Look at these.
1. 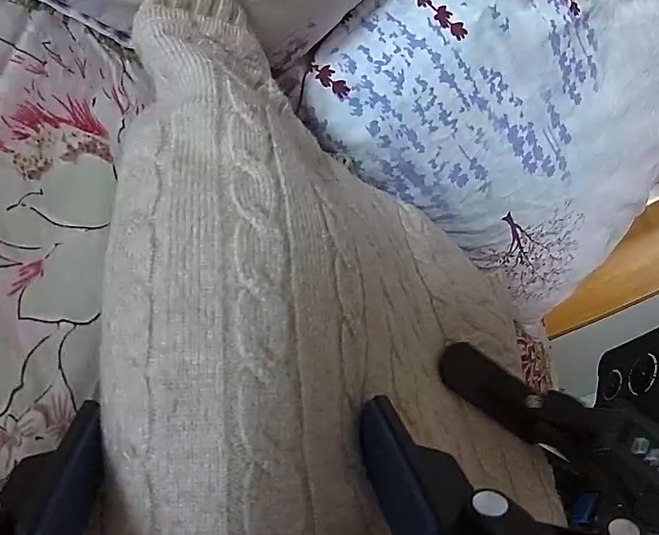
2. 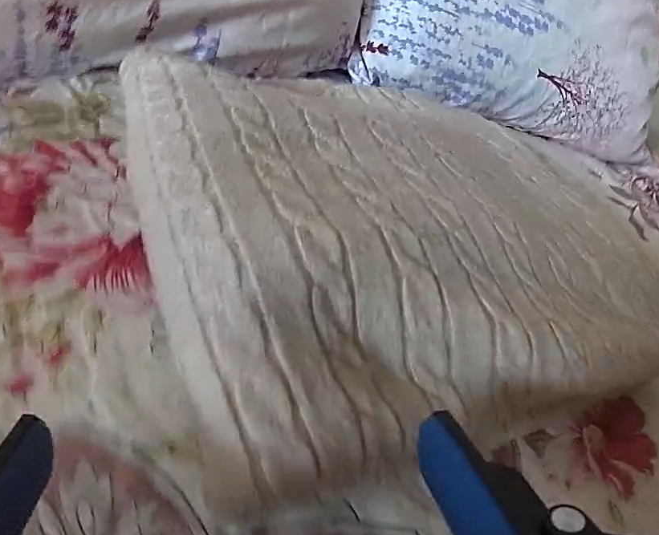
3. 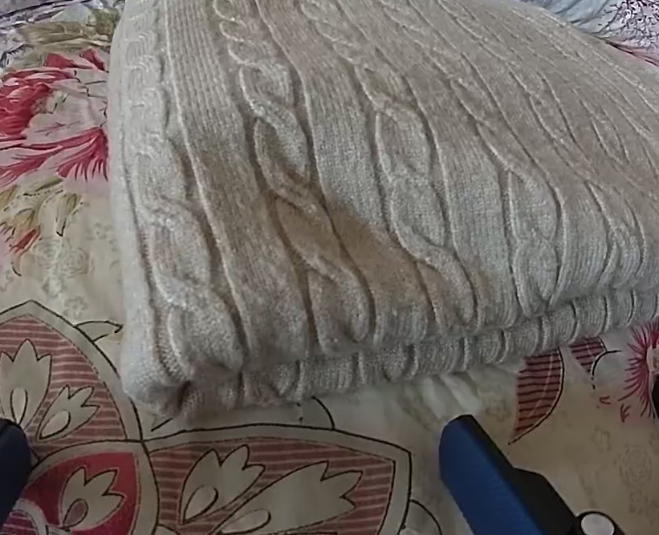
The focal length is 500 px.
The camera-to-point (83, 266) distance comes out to 133 mm.
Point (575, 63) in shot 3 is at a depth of 184 mm.
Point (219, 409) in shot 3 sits 110 mm from the camera.
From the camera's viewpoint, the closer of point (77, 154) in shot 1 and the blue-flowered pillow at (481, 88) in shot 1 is point (77, 154) in shot 1.
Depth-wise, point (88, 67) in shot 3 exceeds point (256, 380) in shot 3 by 101 mm.
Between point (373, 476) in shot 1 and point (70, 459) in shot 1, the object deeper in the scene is point (373, 476) in shot 1.
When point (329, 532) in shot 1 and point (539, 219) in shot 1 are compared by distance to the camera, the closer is point (329, 532) in shot 1.
